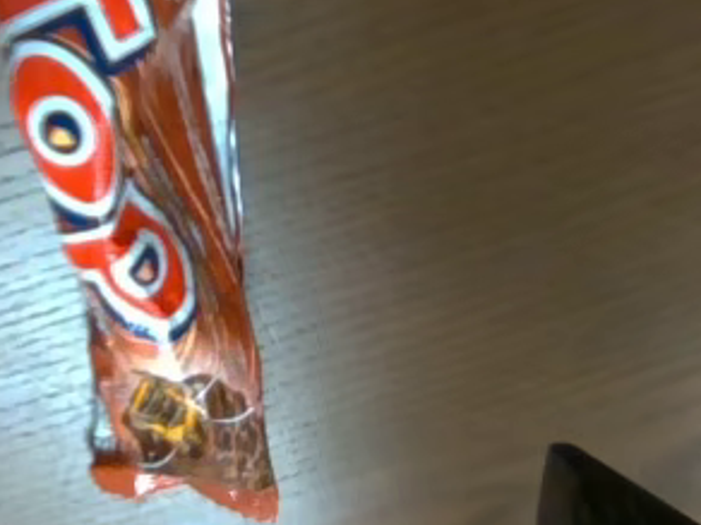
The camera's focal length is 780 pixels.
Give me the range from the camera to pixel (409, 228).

roughly 20.8 cm

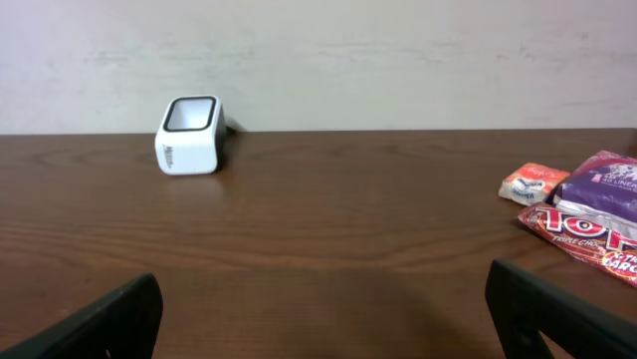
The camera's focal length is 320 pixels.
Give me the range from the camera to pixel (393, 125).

roughly 60.2 cm

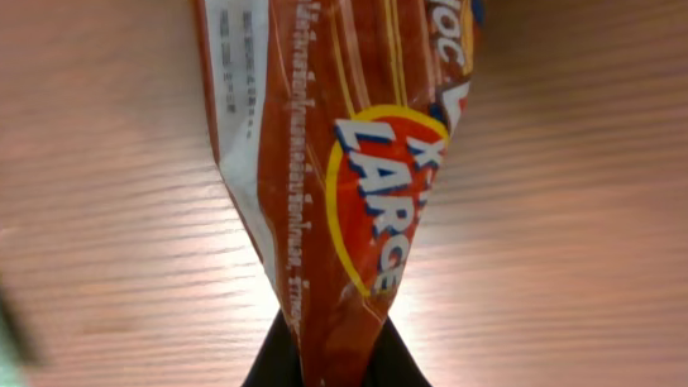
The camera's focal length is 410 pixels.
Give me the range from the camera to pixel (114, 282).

roughly 12.1 cm

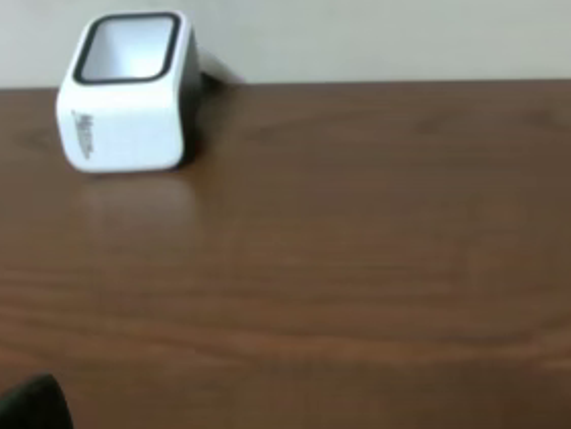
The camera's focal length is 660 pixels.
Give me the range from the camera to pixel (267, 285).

roughly 38.3 cm

